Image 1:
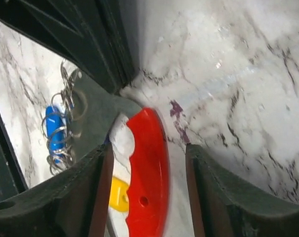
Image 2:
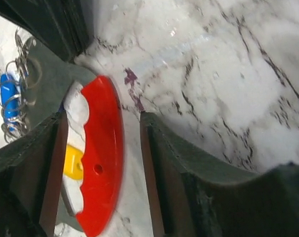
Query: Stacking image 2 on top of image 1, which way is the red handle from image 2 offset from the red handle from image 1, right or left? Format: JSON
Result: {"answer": "left"}
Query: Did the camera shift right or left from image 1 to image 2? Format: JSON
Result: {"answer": "right"}
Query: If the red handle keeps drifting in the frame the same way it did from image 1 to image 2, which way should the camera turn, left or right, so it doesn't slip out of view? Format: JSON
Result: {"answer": "left"}
